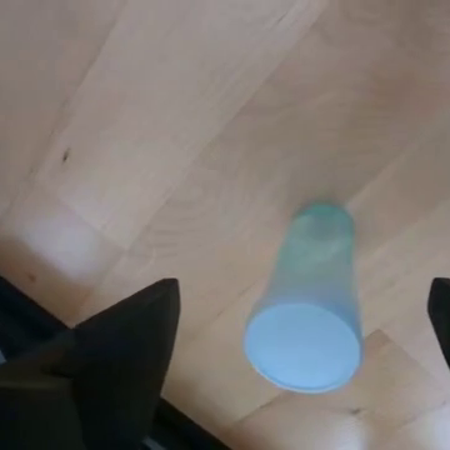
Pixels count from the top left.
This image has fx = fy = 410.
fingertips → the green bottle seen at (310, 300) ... 2.4cm.
